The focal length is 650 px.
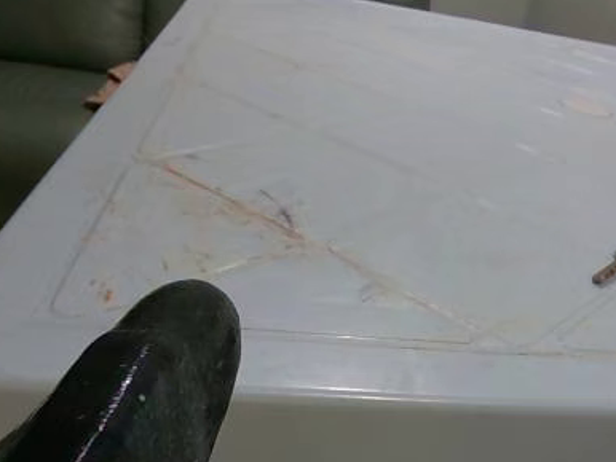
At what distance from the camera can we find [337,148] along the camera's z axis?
408 mm

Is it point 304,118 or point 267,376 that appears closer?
point 267,376

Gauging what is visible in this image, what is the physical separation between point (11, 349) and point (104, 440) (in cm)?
17.6

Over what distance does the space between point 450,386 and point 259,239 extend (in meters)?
0.116

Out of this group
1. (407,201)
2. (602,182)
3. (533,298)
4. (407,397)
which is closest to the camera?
(407,397)

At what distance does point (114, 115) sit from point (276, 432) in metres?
0.255

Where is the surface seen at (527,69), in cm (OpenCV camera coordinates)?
(24.0, -17.7, 69.0)

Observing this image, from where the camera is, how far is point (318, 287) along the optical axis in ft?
0.893

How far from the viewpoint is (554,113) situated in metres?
0.549

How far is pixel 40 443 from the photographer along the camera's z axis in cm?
6.4

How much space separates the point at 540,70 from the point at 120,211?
53.9 cm

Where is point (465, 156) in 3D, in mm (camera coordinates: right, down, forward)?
(106, -50, 427)

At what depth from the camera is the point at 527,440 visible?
22.6 centimetres

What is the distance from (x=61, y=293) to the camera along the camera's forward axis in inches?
9.83

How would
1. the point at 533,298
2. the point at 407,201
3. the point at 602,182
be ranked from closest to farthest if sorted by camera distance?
1. the point at 533,298
2. the point at 407,201
3. the point at 602,182

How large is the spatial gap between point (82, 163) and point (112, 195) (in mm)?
38

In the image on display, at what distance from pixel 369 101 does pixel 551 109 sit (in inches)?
7.08

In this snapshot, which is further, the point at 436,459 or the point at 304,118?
the point at 304,118

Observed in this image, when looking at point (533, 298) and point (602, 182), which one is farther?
point (602, 182)

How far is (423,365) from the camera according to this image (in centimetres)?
23.6

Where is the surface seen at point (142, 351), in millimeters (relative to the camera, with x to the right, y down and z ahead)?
(-19, 14, 78)

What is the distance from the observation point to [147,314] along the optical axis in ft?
0.299

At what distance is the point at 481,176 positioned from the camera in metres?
0.399
